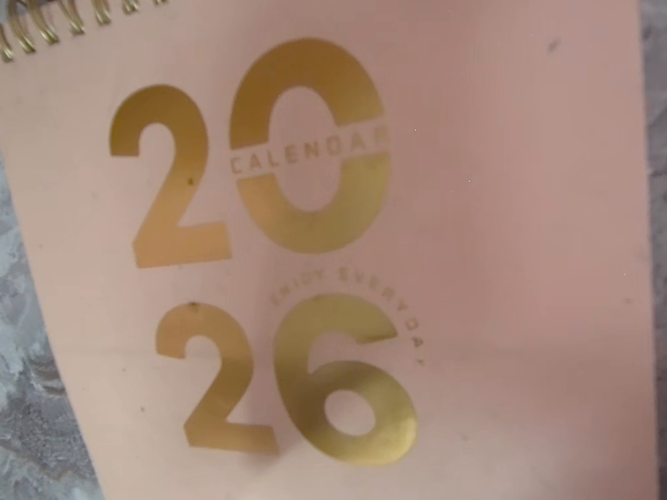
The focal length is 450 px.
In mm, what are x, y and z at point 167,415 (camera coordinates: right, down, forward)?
(-50, 49, 148)

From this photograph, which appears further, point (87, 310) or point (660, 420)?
point (87, 310)

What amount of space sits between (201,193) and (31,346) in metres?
0.10

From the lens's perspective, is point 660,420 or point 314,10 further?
point 314,10

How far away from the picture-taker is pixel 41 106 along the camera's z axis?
14.9 centimetres

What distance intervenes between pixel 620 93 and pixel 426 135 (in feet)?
0.12

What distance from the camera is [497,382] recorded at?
92 mm

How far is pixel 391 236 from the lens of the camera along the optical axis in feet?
0.33

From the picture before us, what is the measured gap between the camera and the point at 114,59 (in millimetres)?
131

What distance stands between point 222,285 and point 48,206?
0.07 meters

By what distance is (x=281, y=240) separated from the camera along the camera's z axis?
0.11 meters

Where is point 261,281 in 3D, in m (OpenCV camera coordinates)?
(-0.017, 0.008, 0.119)

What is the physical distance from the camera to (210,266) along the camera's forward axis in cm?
12.6

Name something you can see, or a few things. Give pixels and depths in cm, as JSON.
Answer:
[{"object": "peach-pink spiral-bound calendar", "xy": [403, 306], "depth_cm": 10.1}]

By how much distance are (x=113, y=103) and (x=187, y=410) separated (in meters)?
0.08

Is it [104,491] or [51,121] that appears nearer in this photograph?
[51,121]

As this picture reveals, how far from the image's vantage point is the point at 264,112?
0.360 ft

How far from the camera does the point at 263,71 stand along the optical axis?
108mm
